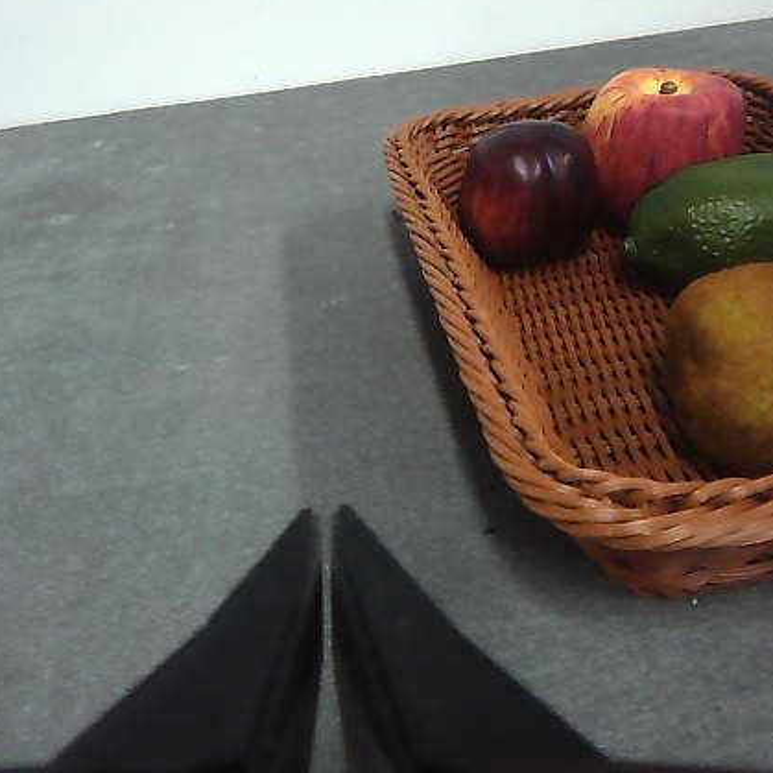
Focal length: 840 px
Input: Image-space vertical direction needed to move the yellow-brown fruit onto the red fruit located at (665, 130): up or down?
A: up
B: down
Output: A
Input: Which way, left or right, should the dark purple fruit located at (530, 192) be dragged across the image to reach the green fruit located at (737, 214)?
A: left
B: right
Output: B
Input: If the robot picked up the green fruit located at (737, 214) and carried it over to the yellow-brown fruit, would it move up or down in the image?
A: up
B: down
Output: B
